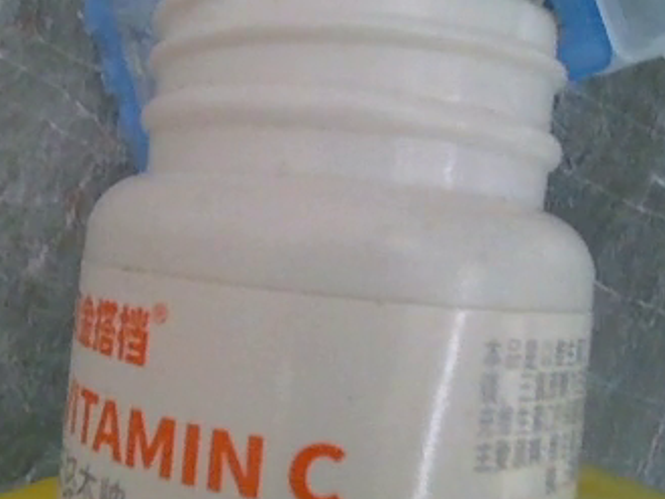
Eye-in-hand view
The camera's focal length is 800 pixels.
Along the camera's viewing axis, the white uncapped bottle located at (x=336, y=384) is 2.2 inches out.
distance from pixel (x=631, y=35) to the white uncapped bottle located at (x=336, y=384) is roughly 4.5 inches
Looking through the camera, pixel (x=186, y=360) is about 2.2 inches away.
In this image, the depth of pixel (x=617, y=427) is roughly 6.4 inches.
